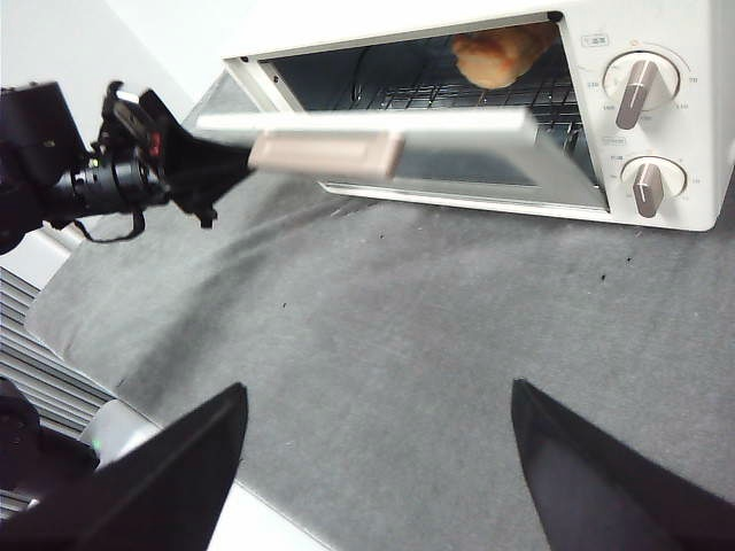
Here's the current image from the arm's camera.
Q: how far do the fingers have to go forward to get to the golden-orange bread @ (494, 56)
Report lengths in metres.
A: 0.282 metres
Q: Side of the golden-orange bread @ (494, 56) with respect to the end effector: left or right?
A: Right
